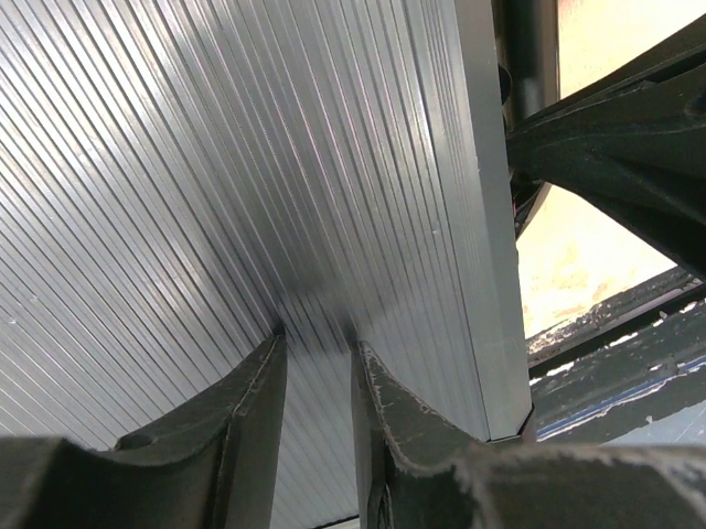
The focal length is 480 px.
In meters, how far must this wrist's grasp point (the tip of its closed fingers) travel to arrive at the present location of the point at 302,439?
0.048

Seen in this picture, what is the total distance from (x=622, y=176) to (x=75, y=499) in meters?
0.148

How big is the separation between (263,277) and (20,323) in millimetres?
66

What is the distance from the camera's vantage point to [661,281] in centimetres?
30.1

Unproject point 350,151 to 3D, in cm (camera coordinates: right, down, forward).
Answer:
(-0.1, -2.8, 11.7)

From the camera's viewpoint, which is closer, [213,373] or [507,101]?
[213,373]

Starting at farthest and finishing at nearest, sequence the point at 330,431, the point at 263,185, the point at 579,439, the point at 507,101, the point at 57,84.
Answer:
the point at 579,439
the point at 507,101
the point at 330,431
the point at 263,185
the point at 57,84

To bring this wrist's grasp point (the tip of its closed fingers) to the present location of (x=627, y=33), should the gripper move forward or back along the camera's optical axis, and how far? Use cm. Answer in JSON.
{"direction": "forward", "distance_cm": 6.0}

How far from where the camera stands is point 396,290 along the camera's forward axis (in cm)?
14.3

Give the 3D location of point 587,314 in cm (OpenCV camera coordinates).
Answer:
(15.1, 3.2, 30.9)

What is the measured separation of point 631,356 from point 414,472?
1.155 ft

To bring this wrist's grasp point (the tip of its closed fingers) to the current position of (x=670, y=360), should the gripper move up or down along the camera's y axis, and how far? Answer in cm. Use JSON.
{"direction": "down", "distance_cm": 4.4}

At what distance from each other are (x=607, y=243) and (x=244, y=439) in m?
0.258

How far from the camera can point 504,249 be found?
14.4 centimetres

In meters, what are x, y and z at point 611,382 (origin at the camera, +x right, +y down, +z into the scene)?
(0.187, 0.086, 0.345)

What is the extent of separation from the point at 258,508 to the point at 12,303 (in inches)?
3.31

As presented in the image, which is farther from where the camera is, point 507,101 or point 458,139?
point 507,101

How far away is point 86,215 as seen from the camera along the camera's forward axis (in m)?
0.112

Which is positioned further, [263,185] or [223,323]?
[223,323]

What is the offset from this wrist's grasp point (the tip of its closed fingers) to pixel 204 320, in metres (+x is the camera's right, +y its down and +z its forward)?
(-0.032, -0.009, -0.012)

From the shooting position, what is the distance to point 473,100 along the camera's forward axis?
11.6 cm

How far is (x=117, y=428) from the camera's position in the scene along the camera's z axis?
0.154 metres

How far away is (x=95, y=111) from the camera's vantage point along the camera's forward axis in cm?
10.0

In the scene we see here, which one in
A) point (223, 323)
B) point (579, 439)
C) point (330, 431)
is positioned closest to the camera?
point (223, 323)

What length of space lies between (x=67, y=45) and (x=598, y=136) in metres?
0.127

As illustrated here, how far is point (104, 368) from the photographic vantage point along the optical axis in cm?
13.9

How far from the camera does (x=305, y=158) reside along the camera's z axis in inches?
4.55
